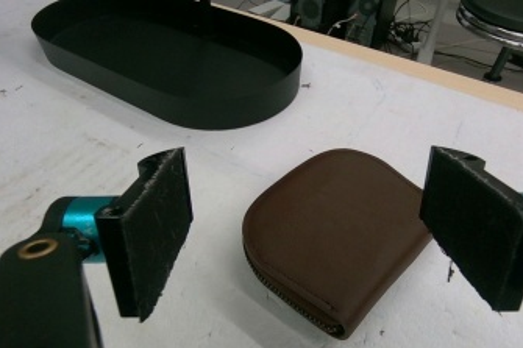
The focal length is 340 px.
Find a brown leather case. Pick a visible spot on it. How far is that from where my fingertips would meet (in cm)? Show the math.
Where the fingertips would meet: pixel (305, 206), depth ~ 11.2 cm
Brown leather case: pixel (336, 233), depth ~ 17.8 cm
Ahead = object depth - fingertip depth = 17.8 - 11.2 = 6.6 cm
Right of the fingertips ~ 2.1 cm
Down from the fingertips ~ 1.8 cm
Straight-line distance = sqrt(ahead**2 + right**2 + down**2) = sqrt(6.6**2 + 2.1**2 + 1.8**2) = 7.2 cm
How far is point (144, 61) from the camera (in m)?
0.348
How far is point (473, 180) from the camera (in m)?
0.087
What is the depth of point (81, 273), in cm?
6.1
